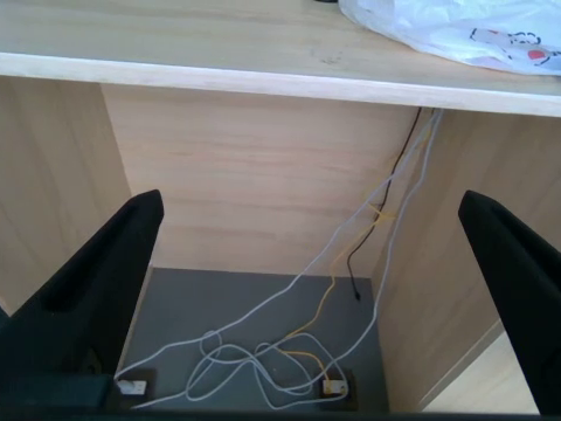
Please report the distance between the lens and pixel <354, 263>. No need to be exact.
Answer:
Roughly 126cm.
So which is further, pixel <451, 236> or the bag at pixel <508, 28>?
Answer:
I think pixel <451, 236>.
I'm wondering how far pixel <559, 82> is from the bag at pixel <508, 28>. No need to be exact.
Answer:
Somewhere around 7cm.
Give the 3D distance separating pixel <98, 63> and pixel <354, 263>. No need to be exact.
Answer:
Around 108cm.
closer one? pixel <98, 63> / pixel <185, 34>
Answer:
Looks like pixel <98, 63>.
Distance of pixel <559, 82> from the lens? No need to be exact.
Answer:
Approximately 35cm.
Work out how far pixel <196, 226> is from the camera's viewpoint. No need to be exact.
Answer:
118cm or so.
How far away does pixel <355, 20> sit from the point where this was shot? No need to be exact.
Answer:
Approximately 41cm.
